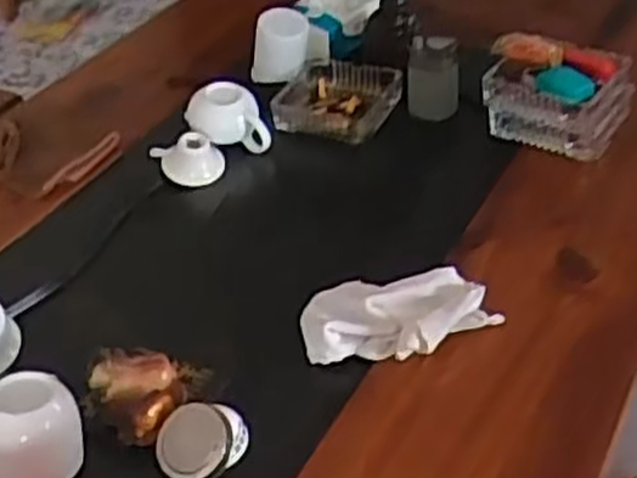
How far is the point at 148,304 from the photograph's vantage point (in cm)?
87.5

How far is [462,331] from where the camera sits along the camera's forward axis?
73.9 cm

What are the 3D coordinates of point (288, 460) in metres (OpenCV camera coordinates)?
(-0.022, 0.165, 0.676)

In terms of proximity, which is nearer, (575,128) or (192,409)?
(192,409)

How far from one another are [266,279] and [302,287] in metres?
0.037

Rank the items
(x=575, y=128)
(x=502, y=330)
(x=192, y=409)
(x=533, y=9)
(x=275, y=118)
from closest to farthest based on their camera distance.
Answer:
(x=192, y=409), (x=502, y=330), (x=575, y=128), (x=275, y=118), (x=533, y=9)

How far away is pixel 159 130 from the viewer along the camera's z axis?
964 mm

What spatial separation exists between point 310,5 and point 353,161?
235 mm

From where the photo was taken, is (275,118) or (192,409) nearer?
(192,409)

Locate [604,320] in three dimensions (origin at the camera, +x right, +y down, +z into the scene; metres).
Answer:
(0.240, 0.068, 0.760)

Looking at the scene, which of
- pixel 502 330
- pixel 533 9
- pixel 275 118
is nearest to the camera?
pixel 502 330

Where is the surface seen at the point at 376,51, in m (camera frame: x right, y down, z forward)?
(0.068, -0.220, 1.055)

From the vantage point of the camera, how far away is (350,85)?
1.060 m

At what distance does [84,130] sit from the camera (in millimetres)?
1007

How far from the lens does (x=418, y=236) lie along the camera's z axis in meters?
0.930

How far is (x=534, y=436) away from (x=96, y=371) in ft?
1.091

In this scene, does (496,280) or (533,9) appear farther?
(533,9)

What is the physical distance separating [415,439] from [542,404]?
0.107 meters

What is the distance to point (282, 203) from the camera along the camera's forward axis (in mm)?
952

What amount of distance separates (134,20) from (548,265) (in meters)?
1.007

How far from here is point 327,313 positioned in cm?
73.3

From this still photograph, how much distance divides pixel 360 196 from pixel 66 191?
0.308m

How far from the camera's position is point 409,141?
0.994 meters
